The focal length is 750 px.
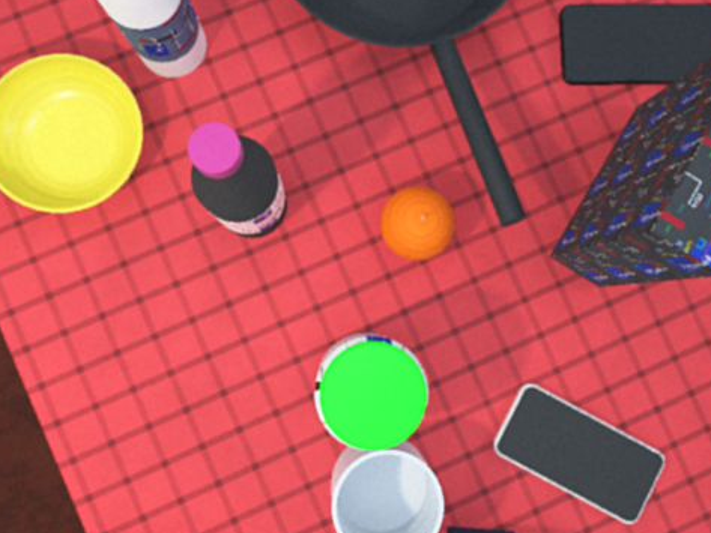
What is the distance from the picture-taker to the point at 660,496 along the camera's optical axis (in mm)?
667

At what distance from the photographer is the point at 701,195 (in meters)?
0.462

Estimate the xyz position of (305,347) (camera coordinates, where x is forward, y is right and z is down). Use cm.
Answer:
(66.3, -4.3, 7.1)

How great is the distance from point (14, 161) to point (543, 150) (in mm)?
464

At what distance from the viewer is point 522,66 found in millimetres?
686

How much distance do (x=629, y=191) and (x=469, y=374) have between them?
0.215 meters

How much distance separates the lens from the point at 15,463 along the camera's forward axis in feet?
4.278

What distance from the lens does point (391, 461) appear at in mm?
656

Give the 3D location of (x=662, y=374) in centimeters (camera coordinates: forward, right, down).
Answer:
(67.3, 27.6, 9.7)

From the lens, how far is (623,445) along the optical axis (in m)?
0.660

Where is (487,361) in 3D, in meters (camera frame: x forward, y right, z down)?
(0.668, 0.118, 0.084)

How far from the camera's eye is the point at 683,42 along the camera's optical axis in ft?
2.247

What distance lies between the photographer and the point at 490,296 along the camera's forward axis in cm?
67.2

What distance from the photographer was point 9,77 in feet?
2.075
